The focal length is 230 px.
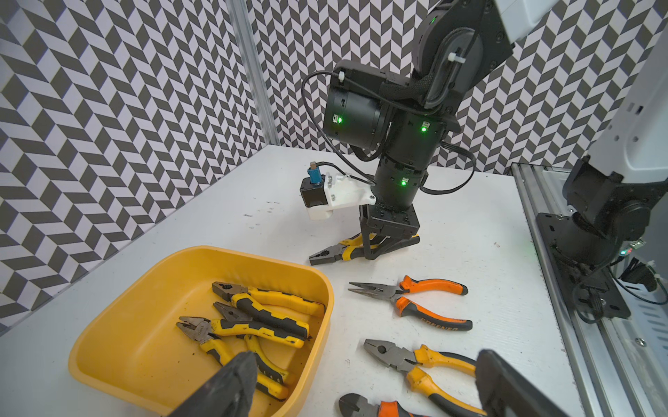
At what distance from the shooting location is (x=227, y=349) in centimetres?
28.9

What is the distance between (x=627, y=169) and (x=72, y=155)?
73.5 cm

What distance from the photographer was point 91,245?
399 mm

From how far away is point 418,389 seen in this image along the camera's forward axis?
0.818 ft

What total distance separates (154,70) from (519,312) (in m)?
0.721

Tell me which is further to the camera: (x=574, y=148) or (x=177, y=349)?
(x=574, y=148)

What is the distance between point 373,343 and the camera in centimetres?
28.2

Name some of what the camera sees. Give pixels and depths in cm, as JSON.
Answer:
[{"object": "boxed pliers", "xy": [260, 318], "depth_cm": 29.9}, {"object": "held pliers", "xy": [338, 251], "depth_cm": 37.7}]

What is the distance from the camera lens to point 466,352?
286 millimetres

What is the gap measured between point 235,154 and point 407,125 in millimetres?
568

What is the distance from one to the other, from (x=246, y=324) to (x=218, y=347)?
0.043m

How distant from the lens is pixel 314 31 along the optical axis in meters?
0.556

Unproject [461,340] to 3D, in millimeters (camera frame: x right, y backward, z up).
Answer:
(141, -297, -143)

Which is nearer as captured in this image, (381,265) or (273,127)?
(381,265)

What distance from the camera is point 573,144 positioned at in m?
0.523

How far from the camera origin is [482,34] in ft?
0.613

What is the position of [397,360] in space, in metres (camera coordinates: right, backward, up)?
(0.055, -0.269, -0.151)

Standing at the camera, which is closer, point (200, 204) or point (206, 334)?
point (206, 334)
